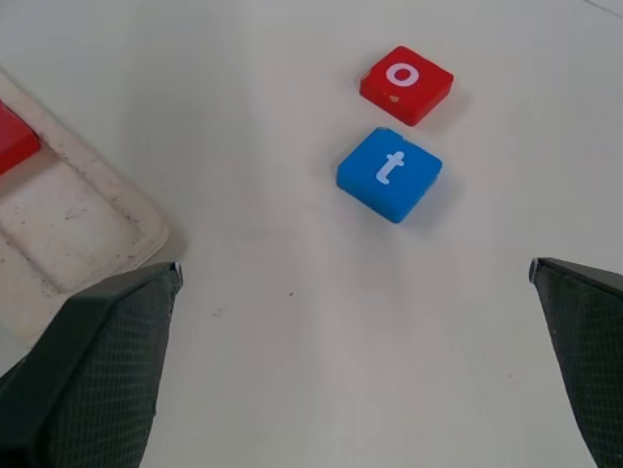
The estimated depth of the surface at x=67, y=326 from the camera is 2.8 in.
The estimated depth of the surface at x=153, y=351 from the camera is 3.5 in.
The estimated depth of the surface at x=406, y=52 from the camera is 9.3 in.
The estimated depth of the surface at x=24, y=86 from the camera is 9.6 in.
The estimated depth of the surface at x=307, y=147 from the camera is 8.9 in.
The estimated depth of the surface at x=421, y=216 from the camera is 8.3 in.
